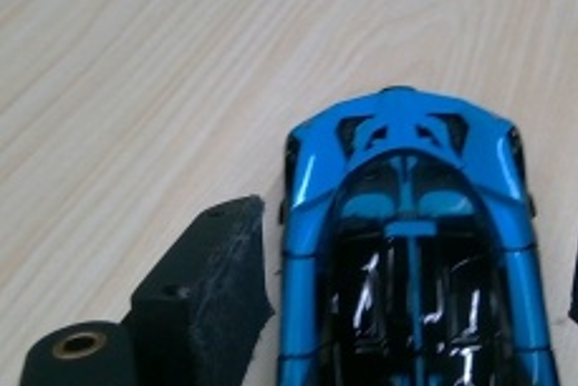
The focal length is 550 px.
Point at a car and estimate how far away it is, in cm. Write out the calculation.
Position in the image: (412, 276)
Opposite edges: (281, 293), (541, 293)
Span in pixels = 541 - 281 = 260 px
Actual span ≈ 6.2 cm
Distance = focal length * actual span / span in pixels = 550 * 6.2 / 260 = 13.1 cm
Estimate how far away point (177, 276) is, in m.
0.074
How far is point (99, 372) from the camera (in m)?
0.062
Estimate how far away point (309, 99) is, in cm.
19.6
